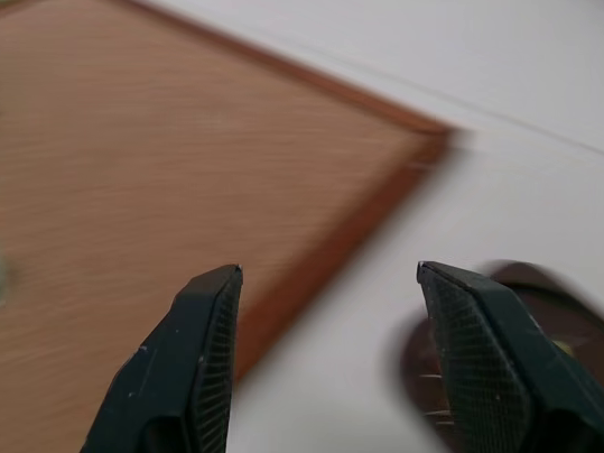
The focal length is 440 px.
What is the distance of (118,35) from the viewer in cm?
33.7

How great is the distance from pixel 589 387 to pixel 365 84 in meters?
0.26

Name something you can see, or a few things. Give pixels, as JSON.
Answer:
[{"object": "tray", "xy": [568, 344]}]

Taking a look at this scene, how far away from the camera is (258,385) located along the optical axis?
0.16 metres

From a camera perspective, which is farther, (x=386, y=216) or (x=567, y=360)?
(x=386, y=216)

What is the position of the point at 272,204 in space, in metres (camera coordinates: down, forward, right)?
(-0.011, 0.220, -0.014)

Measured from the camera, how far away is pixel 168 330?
70mm

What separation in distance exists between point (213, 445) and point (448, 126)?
0.24 metres

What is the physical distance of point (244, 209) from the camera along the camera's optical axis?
0.22 meters

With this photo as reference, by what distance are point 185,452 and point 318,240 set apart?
5.92 inches

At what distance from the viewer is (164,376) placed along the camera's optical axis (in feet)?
0.20

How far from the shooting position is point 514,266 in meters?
0.19

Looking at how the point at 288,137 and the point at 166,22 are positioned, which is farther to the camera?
the point at 166,22

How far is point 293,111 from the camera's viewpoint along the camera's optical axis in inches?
10.59

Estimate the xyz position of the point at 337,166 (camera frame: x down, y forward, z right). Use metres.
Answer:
(-0.032, 0.237, 0.019)

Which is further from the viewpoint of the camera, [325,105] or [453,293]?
[325,105]

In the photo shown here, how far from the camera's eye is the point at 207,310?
73 millimetres

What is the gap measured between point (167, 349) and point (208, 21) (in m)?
0.34
